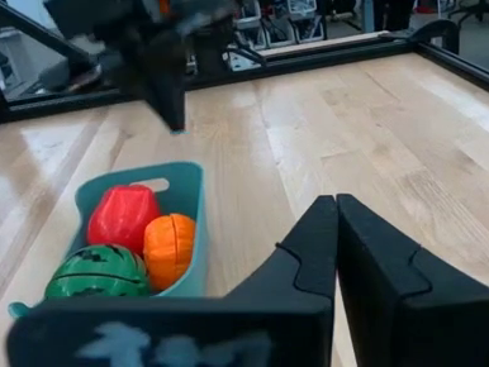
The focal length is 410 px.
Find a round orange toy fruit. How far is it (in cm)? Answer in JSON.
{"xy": [171, 229], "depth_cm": 28.4}
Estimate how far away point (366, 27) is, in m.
2.58
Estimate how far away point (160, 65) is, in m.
0.35
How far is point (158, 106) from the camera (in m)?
0.36
